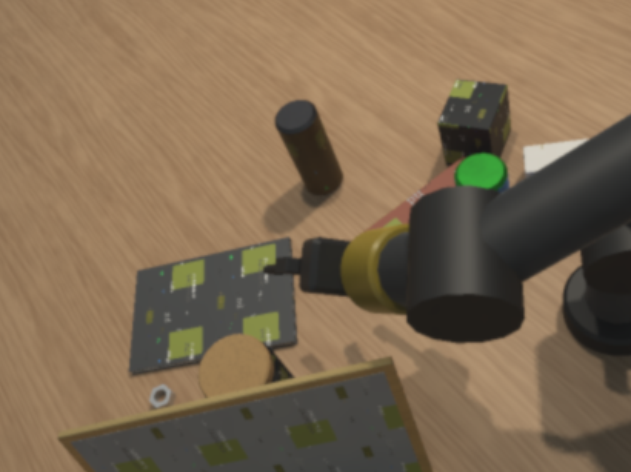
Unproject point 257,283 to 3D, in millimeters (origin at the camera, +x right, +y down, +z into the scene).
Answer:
(-72, 60, 872)

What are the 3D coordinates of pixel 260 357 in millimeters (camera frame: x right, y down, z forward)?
(-52, 116, 667)

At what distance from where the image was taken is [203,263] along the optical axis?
2.994ft

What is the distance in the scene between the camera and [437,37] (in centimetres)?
102.5

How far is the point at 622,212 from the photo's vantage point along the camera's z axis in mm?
445

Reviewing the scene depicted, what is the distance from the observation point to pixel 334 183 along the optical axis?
0.92 metres

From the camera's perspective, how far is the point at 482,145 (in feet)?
2.74

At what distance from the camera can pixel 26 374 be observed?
0.91 m

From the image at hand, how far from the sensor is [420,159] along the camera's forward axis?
0.92m

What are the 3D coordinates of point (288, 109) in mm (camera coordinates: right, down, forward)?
(-33, -150, 842)

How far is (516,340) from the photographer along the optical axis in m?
0.75

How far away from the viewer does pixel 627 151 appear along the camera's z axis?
43.6 cm
